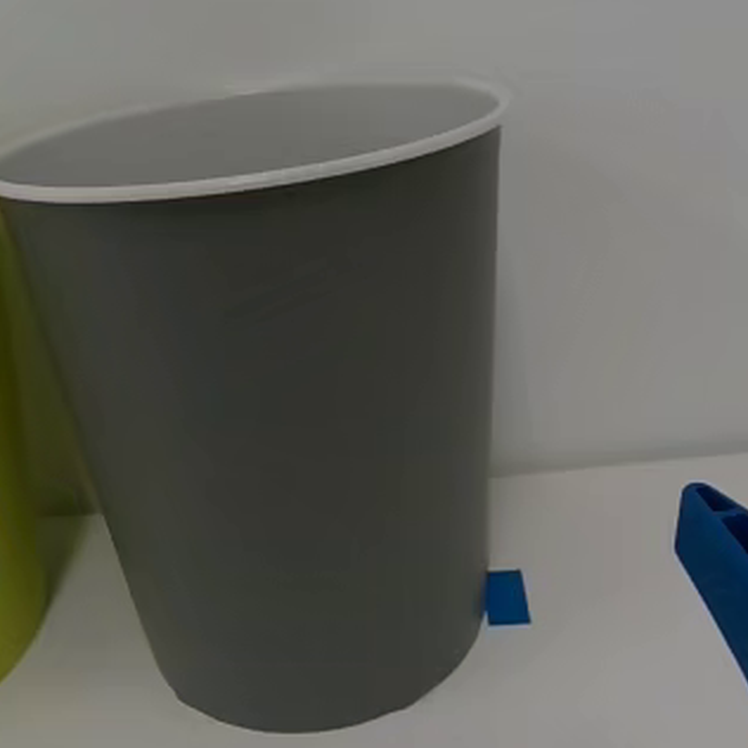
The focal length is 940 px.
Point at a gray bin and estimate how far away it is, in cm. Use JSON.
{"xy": [278, 379], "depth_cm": 30.9}
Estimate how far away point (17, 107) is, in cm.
47.3
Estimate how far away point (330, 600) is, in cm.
34.9
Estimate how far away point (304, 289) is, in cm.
29.7
